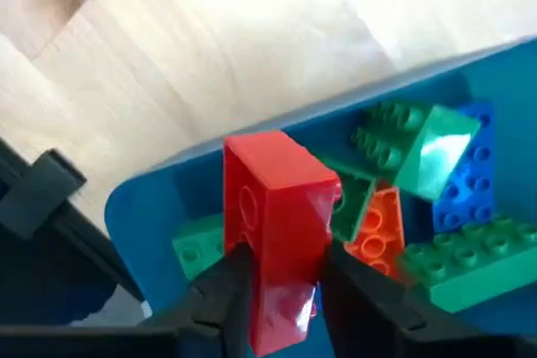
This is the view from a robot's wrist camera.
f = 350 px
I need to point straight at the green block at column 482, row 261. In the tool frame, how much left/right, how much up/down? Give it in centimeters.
right 9.1 cm, down 2.7 cm

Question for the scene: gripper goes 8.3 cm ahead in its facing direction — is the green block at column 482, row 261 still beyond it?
no

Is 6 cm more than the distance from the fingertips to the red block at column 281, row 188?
yes

